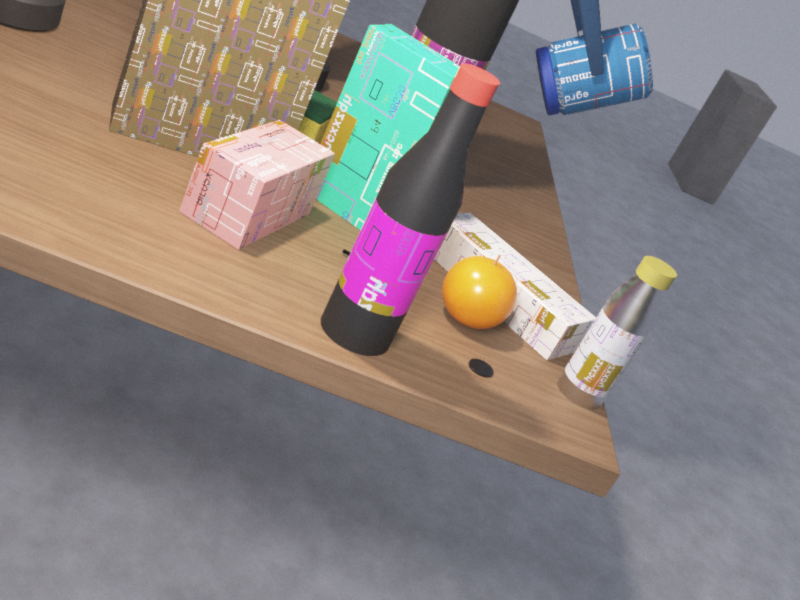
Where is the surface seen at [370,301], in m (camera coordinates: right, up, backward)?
(-0.022, -0.001, -0.750)

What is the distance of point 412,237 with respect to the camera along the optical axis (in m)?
0.72

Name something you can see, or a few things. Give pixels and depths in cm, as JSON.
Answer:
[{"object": "box", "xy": [536, 294], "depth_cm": 90.0}]

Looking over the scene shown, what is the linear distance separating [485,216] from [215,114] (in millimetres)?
341

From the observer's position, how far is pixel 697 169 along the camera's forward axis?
3937 millimetres

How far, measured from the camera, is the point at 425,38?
1.03m

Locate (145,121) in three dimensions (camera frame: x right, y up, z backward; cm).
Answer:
(-23.3, 16.4, -91.1)

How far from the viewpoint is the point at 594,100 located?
1158 mm

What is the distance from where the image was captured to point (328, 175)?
95.6 cm

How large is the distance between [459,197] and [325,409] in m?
1.14

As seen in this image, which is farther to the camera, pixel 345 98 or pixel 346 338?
pixel 345 98

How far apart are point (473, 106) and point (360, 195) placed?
27.3cm

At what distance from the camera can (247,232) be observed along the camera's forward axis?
2.705ft

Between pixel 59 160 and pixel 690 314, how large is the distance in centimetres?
240.0

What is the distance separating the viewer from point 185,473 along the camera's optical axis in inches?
60.28

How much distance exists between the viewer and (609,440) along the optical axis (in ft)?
2.70

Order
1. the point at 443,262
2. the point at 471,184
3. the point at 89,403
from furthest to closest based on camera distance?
1. the point at 89,403
2. the point at 471,184
3. the point at 443,262

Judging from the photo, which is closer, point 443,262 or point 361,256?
point 361,256
